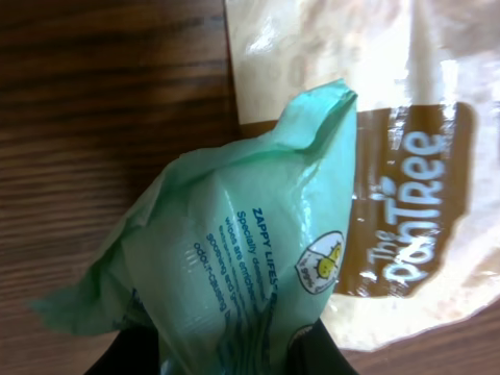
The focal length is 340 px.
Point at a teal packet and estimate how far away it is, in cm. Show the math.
Location: (215, 270)
Edges: (162, 172), (315, 319)
Size in the image = sqrt((315 - 162)**2 + (319 - 172)**2) = 212 px
Actual size ~ 4.7 cm
Distance from the camera = focal length * actual size / size in the image = 340 * 4.7 / 212 = 7.5 cm
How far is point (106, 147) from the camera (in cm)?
11.7
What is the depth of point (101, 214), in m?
0.13
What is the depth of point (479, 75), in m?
0.12
